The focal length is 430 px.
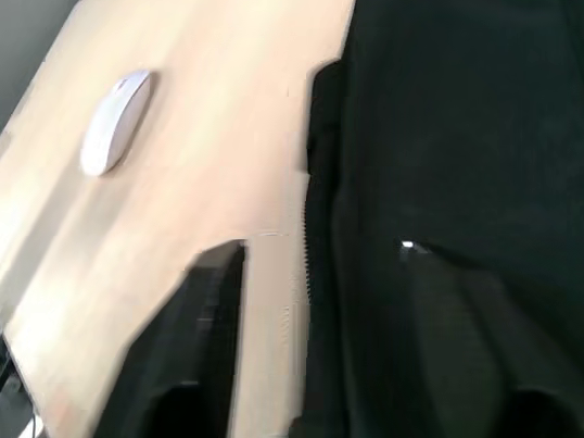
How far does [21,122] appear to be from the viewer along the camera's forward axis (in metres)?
0.579

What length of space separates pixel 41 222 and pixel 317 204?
1.097 feet

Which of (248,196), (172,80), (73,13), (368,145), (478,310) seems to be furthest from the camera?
(73,13)

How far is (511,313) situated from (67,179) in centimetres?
41.4

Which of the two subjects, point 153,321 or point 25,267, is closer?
point 153,321

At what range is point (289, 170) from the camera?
222 millimetres

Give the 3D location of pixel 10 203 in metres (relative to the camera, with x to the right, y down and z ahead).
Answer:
(-0.319, -0.017, 0.476)

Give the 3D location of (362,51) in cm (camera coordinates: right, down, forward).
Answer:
(3.2, -7.5, 19.1)

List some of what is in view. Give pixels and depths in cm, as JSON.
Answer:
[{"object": "mouse", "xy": [116, 123], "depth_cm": 34.7}]

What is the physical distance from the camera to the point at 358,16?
201 mm

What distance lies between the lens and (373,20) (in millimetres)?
192

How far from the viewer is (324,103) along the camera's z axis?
0.643ft

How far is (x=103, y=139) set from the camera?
1.152ft

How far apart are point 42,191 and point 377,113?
383mm

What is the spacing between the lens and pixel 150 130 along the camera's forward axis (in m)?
0.332

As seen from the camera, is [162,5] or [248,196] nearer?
[248,196]

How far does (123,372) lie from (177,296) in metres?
0.015

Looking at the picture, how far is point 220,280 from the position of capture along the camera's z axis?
0.253 feet
